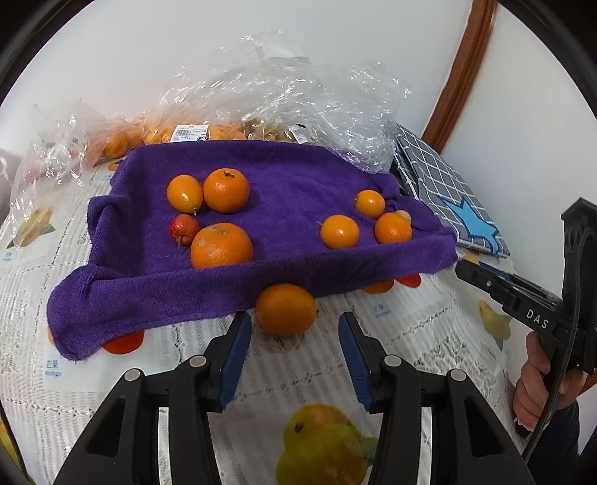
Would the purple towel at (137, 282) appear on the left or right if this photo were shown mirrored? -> right
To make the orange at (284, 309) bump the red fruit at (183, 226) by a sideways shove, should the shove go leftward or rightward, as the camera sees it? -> leftward
